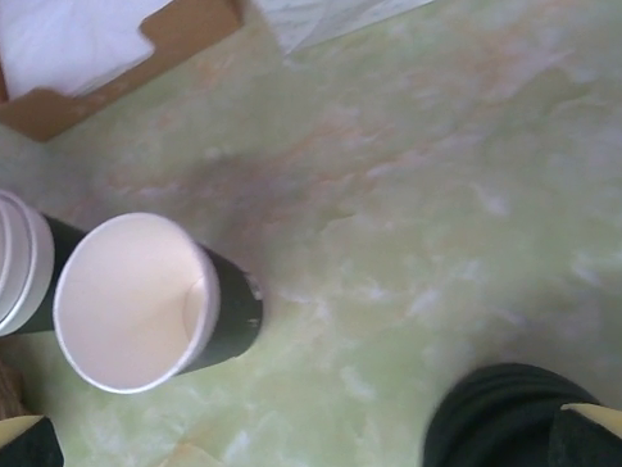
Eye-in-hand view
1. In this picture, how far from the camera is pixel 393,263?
Approximately 31.5 cm.
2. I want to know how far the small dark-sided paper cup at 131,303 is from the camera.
Approximately 29.6 cm.
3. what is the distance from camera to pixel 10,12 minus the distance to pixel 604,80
Approximately 12.9 cm.
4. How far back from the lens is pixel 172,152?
Approximately 38.2 cm.
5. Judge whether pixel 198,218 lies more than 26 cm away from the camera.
Yes.
